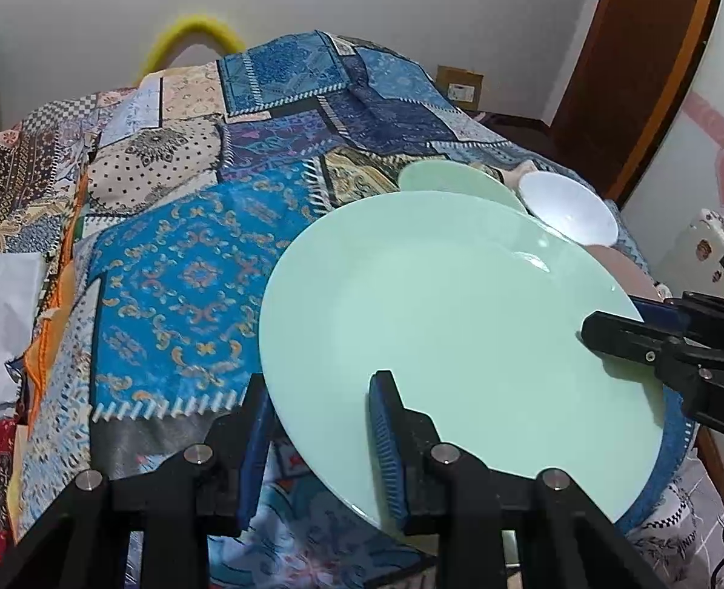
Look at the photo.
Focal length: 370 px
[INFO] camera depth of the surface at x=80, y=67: 96 centimeters
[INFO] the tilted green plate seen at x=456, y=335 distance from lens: 15 centimeters
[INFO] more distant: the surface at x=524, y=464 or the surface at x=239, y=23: the surface at x=239, y=23
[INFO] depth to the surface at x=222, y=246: 33 centimeters
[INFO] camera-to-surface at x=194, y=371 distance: 25 centimeters
